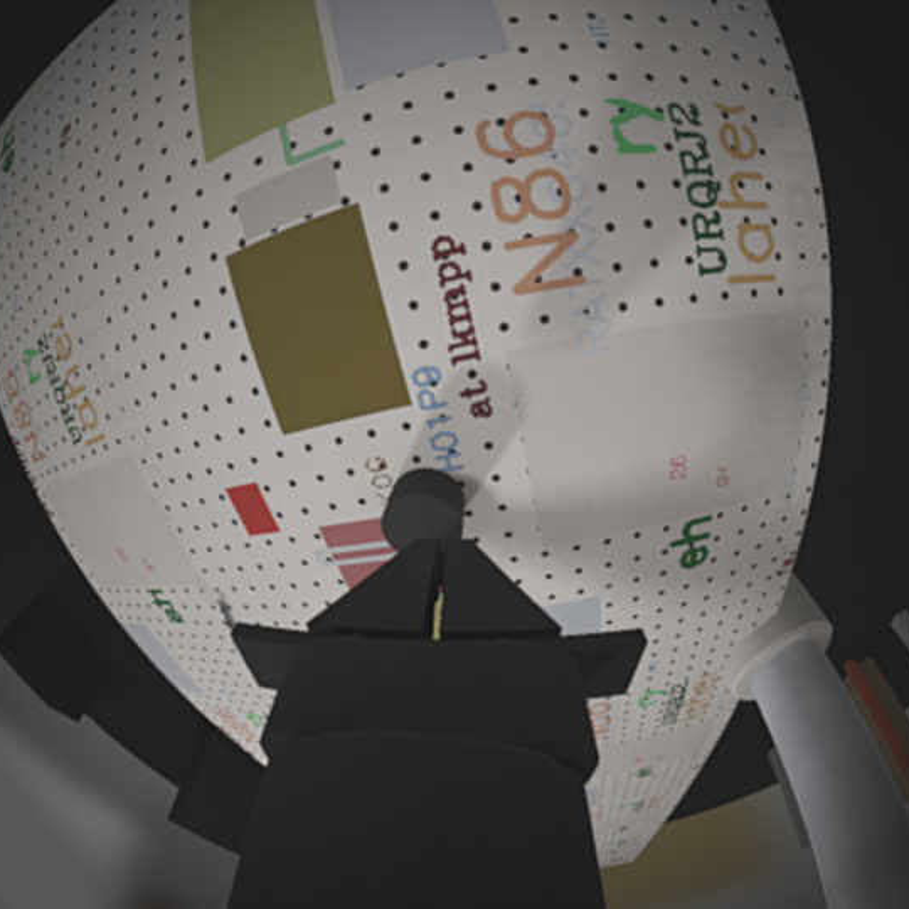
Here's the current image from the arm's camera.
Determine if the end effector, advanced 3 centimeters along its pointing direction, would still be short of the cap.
No.
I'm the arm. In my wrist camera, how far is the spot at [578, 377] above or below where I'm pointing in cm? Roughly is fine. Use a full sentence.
The up/down move of the end effector in its own frame that lines it up with the spot at [578, 377] is 5 centimeters up.
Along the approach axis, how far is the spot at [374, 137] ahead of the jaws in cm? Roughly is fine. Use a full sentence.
In the gripper's forward direction, the gap from the tips to the spot at [374, 137] measures 3 centimeters.
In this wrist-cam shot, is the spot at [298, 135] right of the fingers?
No.
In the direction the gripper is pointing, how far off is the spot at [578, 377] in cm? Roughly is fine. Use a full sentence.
Ignoring sideways offset, the spot at [578, 377] is ahead of the fingertips along the approach axis by 3 centimeters.
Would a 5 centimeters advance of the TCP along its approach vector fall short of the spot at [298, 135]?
No.
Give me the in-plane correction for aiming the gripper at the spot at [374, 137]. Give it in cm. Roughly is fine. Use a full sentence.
Aligning the claw with the spot at [374, 137] in the gripper's frame takes 2 centimeters to the left and 15 centimeters up.
